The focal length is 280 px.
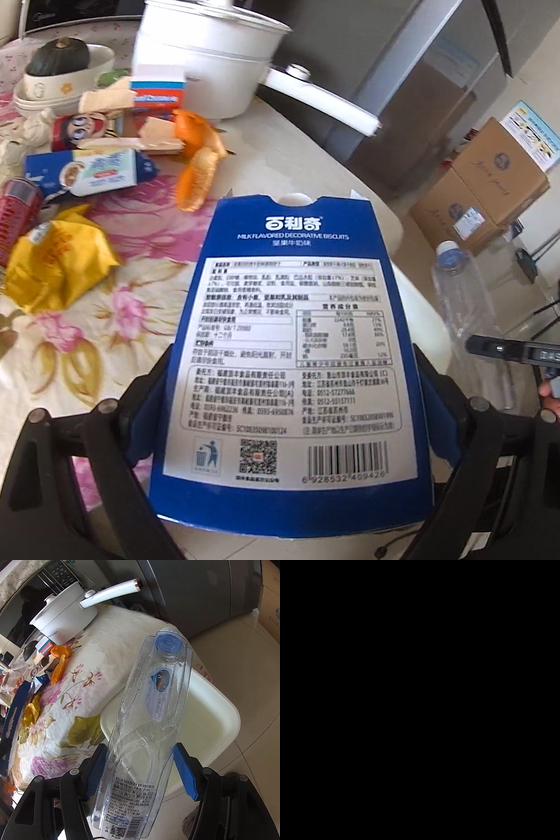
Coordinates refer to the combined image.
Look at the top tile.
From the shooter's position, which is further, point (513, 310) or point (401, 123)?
point (513, 310)

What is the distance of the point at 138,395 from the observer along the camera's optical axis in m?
0.08

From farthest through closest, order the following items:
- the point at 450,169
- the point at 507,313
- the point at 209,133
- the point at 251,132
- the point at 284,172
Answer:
the point at 507,313
the point at 450,169
the point at 251,132
the point at 284,172
the point at 209,133

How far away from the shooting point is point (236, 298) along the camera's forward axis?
11.0 centimetres

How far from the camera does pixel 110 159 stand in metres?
0.19

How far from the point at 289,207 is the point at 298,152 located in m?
0.32

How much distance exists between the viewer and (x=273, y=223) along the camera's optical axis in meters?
0.14

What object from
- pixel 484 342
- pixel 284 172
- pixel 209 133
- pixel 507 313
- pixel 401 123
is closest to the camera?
pixel 484 342

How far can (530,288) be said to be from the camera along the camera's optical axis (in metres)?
1.62

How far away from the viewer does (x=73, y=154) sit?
0.19 meters

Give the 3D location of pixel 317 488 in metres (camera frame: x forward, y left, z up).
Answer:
(0.065, -0.010, -0.061)

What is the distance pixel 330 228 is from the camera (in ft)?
0.44

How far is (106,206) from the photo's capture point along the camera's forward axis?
0.745 ft

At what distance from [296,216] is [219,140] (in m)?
0.22

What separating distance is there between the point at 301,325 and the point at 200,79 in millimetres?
353

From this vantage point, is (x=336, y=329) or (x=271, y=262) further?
(x=271, y=262)

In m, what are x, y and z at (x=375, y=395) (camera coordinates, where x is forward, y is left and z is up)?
(0.083, -0.031, -0.038)

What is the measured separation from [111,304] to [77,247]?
0.05m

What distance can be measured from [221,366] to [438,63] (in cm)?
66.1

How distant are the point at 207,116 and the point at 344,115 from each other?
0.700ft

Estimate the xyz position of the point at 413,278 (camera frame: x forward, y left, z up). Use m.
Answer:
(0.885, -0.455, 0.003)

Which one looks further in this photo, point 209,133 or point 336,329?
point 209,133

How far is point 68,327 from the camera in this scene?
16.3 centimetres
